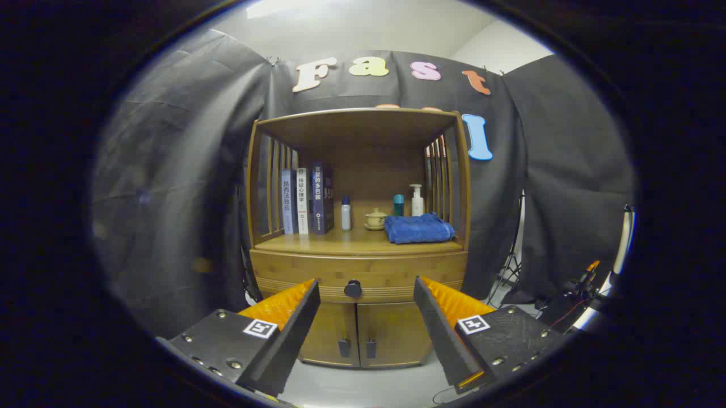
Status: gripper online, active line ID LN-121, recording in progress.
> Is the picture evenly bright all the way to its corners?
No, the corners are black.
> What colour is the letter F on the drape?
The letter F is a pale cream colour.
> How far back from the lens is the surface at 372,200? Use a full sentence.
The surface at 372,200 sits 74.9cm from the camera.
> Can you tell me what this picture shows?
A wide-angle view past two gripper jaws shows a wooden cabinet with books, bottles, a small lidded pot and a blue towel on its shelf, in front of dark drapes with colourful letters.
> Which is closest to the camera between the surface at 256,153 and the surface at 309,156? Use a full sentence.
Of the surface at 256,153 and the surface at 309,156, the lower depth value goes to the surface at 256,153.
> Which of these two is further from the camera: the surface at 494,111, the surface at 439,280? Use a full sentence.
Comparing the surface at 439,280 and the surface at 494,111, the more distant object is the surface at 494,111.
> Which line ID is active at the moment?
The active line ID is LN-121.
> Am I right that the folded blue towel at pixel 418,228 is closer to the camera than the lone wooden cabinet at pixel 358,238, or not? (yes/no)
Yes
